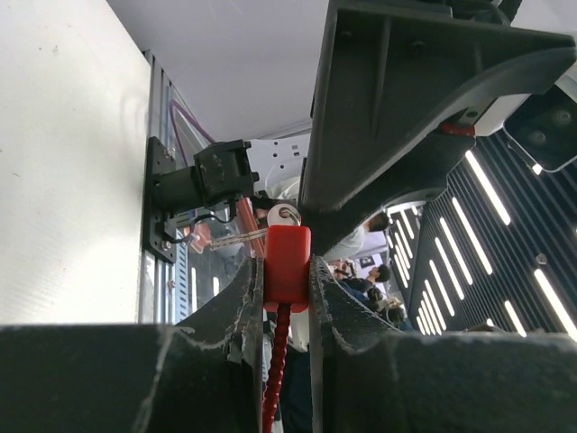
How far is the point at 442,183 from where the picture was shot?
0.238 metres

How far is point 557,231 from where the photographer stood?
252.3cm

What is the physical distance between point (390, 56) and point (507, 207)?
331.0 cm

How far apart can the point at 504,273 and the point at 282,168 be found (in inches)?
125.68

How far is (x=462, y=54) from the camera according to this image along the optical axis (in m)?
0.143

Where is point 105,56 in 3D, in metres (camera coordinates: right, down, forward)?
(-0.248, -0.221, 0.472)

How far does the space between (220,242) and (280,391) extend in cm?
65.7

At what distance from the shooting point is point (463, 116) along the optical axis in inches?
7.68

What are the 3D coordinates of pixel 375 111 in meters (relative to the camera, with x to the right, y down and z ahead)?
(0.033, -0.042, 0.136)

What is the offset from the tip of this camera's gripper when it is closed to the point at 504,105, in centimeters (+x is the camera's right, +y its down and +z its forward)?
(12.0, -8.2, 4.6)

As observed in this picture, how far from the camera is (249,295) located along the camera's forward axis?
0.097 m

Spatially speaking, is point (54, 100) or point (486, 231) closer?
point (54, 100)

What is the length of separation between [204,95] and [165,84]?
0.102 meters

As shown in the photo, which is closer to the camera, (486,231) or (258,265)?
(258,265)

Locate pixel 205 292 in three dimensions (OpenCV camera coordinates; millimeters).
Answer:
(-141, 123, 596)

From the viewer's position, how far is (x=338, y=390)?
5.8 cm

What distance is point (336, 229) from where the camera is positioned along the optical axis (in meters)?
0.218

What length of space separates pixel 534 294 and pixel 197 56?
3.080 metres

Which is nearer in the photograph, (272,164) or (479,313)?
(272,164)

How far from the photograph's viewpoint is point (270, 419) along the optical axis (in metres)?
0.118

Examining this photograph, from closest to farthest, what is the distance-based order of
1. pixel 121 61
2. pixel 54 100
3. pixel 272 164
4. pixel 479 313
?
pixel 54 100, pixel 272 164, pixel 121 61, pixel 479 313

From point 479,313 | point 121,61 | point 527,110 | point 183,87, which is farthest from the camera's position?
point 479,313

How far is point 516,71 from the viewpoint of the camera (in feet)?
0.444

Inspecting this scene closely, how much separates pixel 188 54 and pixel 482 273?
3.355 meters

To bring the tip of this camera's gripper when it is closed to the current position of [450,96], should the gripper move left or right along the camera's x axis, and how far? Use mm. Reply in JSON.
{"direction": "right", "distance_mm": 61}

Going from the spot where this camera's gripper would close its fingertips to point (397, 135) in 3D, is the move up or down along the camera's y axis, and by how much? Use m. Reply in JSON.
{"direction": "up", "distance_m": 0.050}

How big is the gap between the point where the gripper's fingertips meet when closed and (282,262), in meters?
0.015
